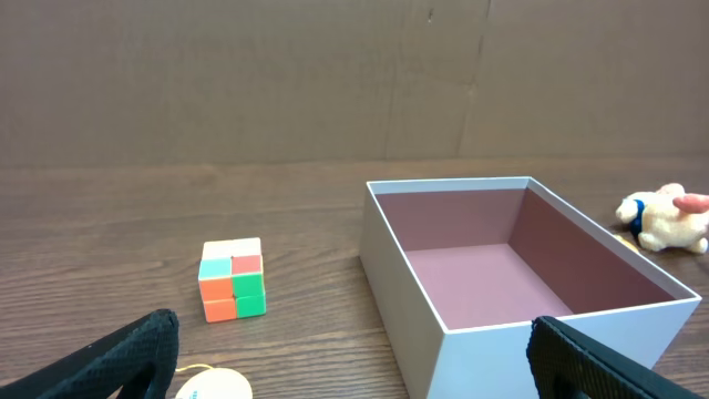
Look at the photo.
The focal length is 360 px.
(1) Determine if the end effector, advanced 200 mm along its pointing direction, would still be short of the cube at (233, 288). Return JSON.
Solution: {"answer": false}
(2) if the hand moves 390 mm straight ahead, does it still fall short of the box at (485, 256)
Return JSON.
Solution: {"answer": false}
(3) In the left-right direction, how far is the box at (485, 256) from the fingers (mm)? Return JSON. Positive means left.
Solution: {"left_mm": -150}
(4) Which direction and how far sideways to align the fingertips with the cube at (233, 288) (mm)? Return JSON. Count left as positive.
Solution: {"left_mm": 99}
